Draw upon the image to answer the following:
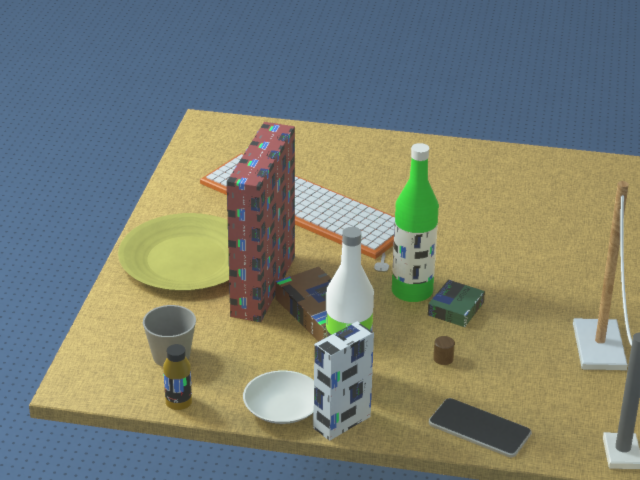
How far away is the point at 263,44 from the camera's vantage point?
17.225ft

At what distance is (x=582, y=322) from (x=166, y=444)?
4.120ft

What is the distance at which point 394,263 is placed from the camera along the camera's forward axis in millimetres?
2702

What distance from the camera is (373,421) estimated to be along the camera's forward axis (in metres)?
2.45

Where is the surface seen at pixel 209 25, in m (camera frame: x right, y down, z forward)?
(-0.394, -0.765, 5.368)

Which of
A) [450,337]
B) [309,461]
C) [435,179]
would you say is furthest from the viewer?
[309,461]

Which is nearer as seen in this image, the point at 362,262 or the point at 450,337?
the point at 450,337

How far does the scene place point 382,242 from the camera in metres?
2.85

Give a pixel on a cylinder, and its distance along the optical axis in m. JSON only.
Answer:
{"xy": [444, 350], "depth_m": 2.551}

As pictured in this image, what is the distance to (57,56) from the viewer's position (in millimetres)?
5157

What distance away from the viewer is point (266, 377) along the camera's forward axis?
8.212 ft

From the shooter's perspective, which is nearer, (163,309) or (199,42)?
(163,309)

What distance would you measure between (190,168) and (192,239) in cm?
26.6

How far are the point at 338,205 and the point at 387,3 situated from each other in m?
2.71

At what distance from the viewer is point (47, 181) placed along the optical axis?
14.736ft

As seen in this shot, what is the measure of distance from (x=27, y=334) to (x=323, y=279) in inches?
55.50

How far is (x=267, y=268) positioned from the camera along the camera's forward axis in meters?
2.64

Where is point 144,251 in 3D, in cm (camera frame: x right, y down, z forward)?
(-33.0, 2.2, 283.0)
